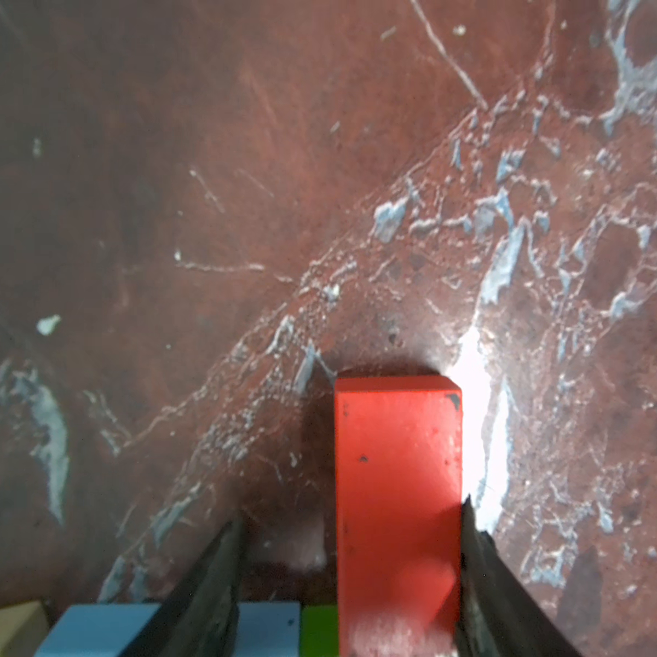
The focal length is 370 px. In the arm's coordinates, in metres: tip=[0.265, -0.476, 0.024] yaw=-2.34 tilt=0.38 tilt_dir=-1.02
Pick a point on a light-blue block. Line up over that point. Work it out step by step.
Light-blue block: pixel (93, 630)
Going straight down, the gripper lands at: (346, 534)
Gap right in the image: about -0.062 m
Gap up in the image: about -0.018 m
Image right, in the arm's axes = (cos(yaw), sin(yaw)) = (cos(-2.34), sin(-2.34)) = (-0.696, -0.718)
Image up, in the arm's axes = (-sin(yaw), cos(yaw)) = (0.718, -0.696)
Move = gap right * image right + gap up * image up = -0.062 * (-0.696, -0.718) + (-0.018) * (0.718, -0.696) = (0.030, 0.057) m
Target = tip + move = (0.265, -0.476) + (0.030, 0.057) = (0.295, -0.419) m
Distance to move = sqrt(0.030^2 + 0.057^2) = 0.064 m
Lined up already (within 0.02 m)? 0.064 >= 0.02, so no
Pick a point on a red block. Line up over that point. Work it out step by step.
Red block: pixel (396, 414)
Going straight down, the gripper lands at: (346, 534)
Gap right in the image: about 0.010 m
Gap up in the image: about 0.034 m
Image right, in the arm's axes = (cos(yaw), sin(yaw)) = (cos(-2.34), sin(-2.34)) = (-0.696, -0.718)
Image up, in the arm's axes = (-sin(yaw), cos(yaw)) = (0.718, -0.696)
Move = gap right * image right + gap up * image up = 0.010 * (-0.696, -0.718) + 0.034 * (0.718, -0.696) = (0.017, -0.031) m
Target = tip + move = (0.265, -0.476) + (0.017, -0.031) = (0.282, -0.507) m
Distance to move = sqrt(0.017^2 + (-0.031)^2) = 0.035 m
Lined up already (within 0.02 m)? 0.035 >= 0.02, so no
